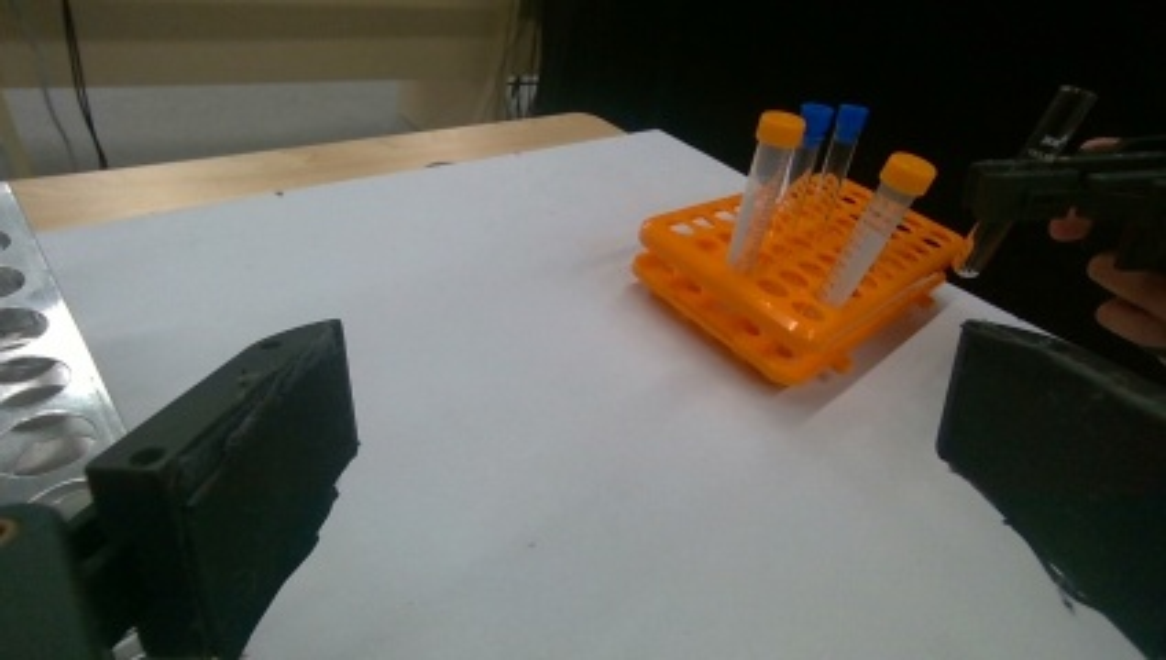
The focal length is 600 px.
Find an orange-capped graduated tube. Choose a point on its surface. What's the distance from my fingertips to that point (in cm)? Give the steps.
Where the fingertips would meet: at (633, 369), depth ≈ 11.4 cm
Orange-capped graduated tube: at (779, 127), depth ≈ 27.6 cm
Forward = object depth - fingertip depth = 27.6 - 11.4 = 16.2 cm
Right of the fingertips ≈ 8.2 cm
Down from the fingertips ≈ -10.1 cm
Straight-line distance = √(forward² + right² + down²) = √(16.2² + 8.2² + (-10.1)²) = 20.8 cm
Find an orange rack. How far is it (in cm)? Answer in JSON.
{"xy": [760, 309], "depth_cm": 30.4}
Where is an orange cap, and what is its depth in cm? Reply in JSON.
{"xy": [908, 171], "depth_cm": 26.2}
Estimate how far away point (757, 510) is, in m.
0.261
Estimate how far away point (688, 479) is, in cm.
26.6
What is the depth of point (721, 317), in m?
0.336
